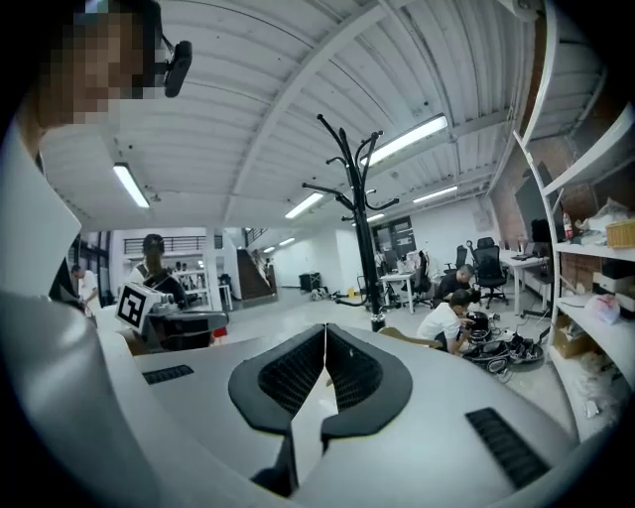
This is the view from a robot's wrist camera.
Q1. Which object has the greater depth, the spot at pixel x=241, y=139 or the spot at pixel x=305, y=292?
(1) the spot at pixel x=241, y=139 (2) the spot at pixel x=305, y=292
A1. (2) the spot at pixel x=305, y=292

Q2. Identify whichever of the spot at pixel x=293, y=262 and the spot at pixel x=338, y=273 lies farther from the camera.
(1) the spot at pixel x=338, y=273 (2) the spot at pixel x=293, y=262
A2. (2) the spot at pixel x=293, y=262

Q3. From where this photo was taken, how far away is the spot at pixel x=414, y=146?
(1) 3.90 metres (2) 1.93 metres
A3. (2) 1.93 metres

